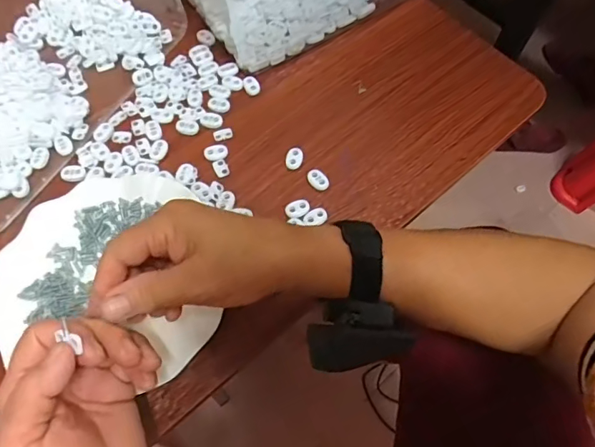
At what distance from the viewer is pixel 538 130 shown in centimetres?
101.4

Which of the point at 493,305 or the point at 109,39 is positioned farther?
the point at 109,39

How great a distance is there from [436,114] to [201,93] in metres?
0.238

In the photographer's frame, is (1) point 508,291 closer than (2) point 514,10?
Yes

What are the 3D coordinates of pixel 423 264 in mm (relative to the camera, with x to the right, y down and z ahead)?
(83, 27, 302)

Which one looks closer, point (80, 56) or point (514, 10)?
point (80, 56)

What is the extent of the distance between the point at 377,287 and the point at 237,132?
0.231 metres

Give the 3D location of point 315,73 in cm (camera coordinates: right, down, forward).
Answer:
(1.9, -15.8, 48.5)

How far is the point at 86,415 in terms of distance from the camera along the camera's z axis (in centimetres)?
26.6

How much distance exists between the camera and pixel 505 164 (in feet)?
3.368

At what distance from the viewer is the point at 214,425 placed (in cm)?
83.4

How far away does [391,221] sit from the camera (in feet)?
1.359

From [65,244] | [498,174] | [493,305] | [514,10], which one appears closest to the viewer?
[493,305]

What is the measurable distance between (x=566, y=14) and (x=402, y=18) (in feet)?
2.686

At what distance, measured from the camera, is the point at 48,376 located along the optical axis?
23.3 cm

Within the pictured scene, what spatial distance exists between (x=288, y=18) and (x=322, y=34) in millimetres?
39

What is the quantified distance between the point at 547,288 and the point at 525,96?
0.790ft

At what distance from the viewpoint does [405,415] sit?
1.531ft

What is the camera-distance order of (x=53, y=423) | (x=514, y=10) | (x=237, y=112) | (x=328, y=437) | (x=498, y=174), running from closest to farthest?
(x=53, y=423) → (x=237, y=112) → (x=514, y=10) → (x=328, y=437) → (x=498, y=174)

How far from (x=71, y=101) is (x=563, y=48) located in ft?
3.742

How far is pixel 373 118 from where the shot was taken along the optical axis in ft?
1.500

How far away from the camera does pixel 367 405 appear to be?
865mm

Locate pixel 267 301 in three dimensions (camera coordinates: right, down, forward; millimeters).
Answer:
(-24, 62, 365)
